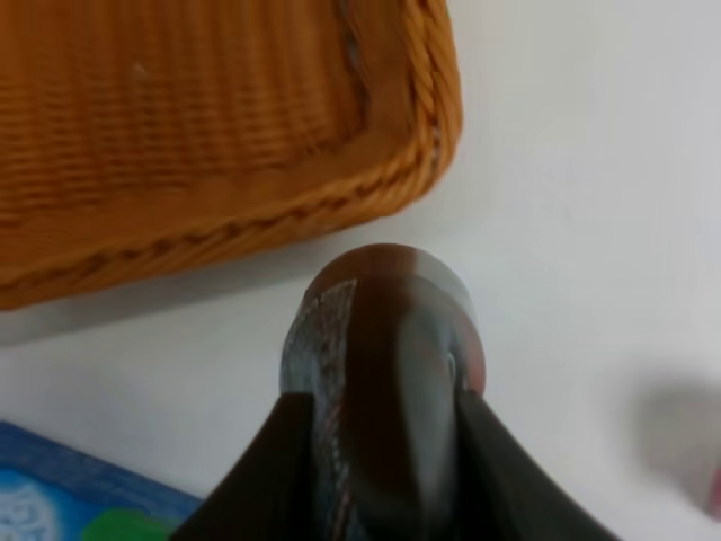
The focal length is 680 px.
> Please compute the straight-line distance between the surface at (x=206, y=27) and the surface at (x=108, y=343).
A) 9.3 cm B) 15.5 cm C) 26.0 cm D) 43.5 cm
B
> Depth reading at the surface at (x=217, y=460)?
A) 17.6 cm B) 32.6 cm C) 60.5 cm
B
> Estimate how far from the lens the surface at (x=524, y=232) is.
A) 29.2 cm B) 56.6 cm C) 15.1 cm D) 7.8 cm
A
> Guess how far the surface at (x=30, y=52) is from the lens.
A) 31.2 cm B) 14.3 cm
A
